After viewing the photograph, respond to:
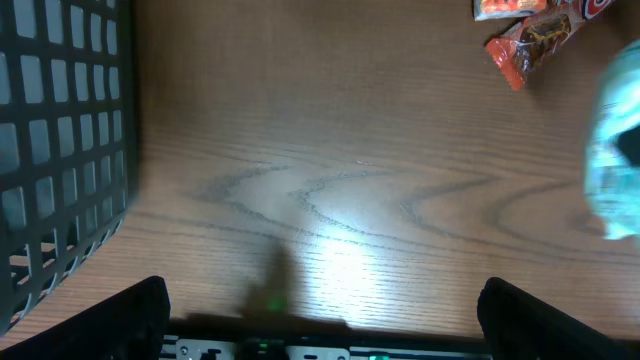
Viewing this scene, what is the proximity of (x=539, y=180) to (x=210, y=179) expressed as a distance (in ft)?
1.15

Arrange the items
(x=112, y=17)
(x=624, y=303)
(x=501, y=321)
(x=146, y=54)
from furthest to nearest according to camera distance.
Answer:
1. (x=624, y=303)
2. (x=146, y=54)
3. (x=112, y=17)
4. (x=501, y=321)

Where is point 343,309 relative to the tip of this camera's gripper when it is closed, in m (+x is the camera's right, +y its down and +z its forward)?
(0.027, 0.119, 0.290)

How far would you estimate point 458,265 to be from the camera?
0.37 metres

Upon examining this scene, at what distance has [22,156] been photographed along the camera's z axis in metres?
0.18

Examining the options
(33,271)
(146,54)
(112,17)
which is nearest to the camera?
(33,271)

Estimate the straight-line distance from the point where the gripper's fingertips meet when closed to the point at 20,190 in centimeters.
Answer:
19.3

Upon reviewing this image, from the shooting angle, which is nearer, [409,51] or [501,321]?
[501,321]

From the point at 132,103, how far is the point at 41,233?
0.520 feet

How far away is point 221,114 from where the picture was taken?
1.073 feet

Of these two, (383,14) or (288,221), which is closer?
(383,14)

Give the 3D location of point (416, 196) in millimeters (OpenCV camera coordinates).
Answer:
(101, 17, 349)

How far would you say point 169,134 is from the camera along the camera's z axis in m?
0.33

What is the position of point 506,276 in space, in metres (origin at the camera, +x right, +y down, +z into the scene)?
(0.213, 0.111, 0.372)

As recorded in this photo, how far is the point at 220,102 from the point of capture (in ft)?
1.06

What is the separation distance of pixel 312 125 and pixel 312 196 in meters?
0.07

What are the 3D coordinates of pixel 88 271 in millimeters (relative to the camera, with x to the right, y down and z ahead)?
(-271, 105, 373)

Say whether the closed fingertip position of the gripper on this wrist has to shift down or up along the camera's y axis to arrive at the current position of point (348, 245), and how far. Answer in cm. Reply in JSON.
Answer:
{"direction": "down", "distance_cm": 3.9}

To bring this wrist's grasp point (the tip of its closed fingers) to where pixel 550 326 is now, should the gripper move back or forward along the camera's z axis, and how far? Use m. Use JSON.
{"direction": "back", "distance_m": 0.029}

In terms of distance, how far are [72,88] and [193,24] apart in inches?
5.12

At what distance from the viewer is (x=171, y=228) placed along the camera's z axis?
359mm

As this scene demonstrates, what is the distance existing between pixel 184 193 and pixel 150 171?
4.2 cm

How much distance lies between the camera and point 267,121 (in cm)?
32.9

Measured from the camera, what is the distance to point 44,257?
0.21 meters

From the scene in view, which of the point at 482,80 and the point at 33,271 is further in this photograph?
the point at 482,80

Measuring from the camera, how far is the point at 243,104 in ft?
1.06

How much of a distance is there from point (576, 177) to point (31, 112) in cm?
46.7
